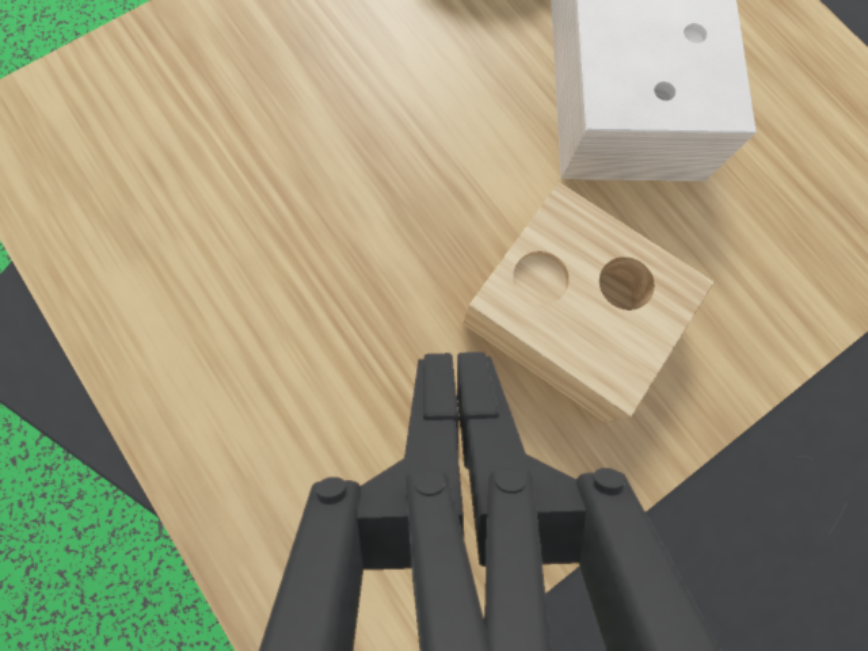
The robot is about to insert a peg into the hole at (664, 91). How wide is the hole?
About 0.4 inches.
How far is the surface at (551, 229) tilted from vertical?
About 90 degrees.
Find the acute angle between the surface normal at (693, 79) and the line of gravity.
About 0 degrees.
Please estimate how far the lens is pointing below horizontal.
About 77 degrees.
